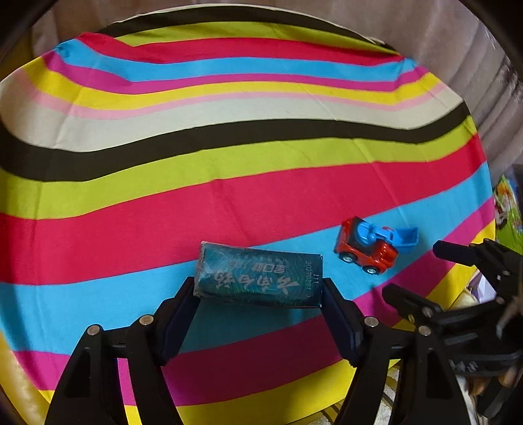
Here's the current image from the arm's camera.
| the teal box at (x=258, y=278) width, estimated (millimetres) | 29 |
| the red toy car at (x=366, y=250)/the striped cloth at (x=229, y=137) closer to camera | red toy car |
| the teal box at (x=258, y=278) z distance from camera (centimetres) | 10.0 |
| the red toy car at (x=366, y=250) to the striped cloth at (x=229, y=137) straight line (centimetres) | 17.2 |
